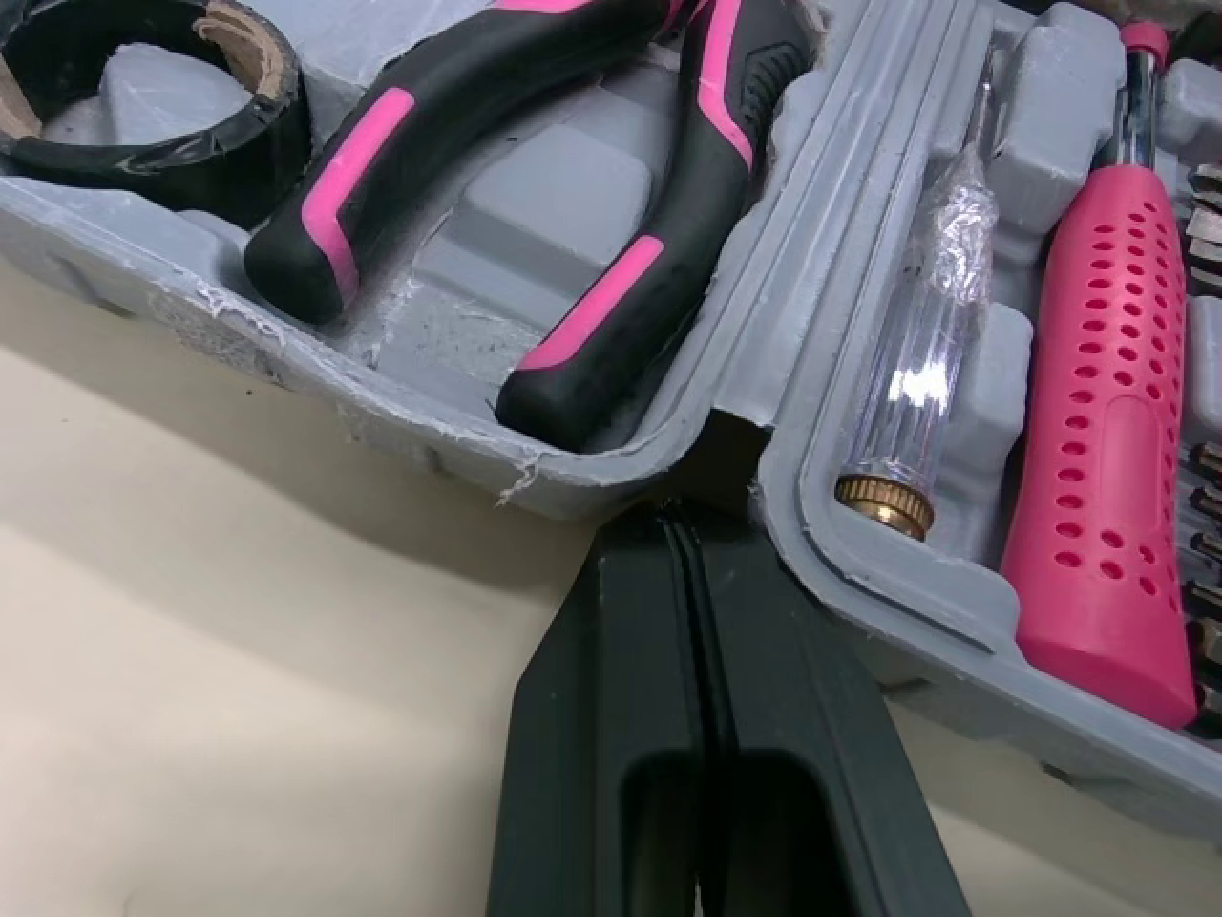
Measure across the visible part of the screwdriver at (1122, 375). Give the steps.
Actual span ≈ 2.2 cm
Edges: (1033, 378), (1182, 374)
Span in the image = √((1182 − 1033)² + (378 − 374)²) = 149 px
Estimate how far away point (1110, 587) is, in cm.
8.7
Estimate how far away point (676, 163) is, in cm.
11.0
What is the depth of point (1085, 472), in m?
0.10
